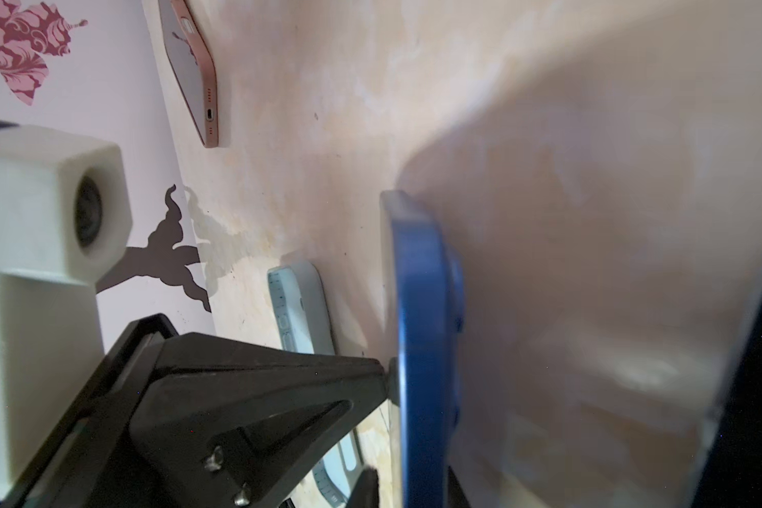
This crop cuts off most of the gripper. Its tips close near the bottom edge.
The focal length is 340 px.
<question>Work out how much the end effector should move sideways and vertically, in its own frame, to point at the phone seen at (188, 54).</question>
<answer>Left 7.0 in, up 4.9 in.</answer>
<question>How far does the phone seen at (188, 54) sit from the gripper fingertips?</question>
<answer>13.5 in.</answer>
